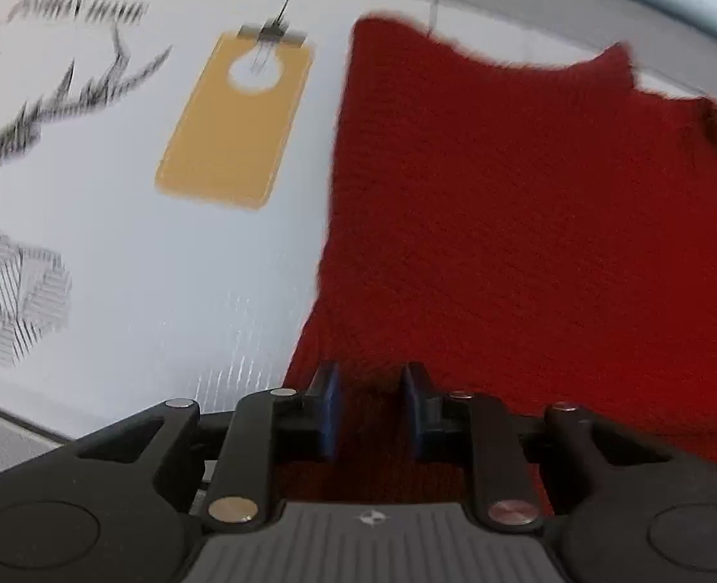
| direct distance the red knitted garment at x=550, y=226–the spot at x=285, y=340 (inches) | 5.1 |
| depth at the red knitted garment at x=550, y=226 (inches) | 8.2 |
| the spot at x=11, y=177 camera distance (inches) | 8.2 |
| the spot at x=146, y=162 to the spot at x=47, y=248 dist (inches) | 2.7 |
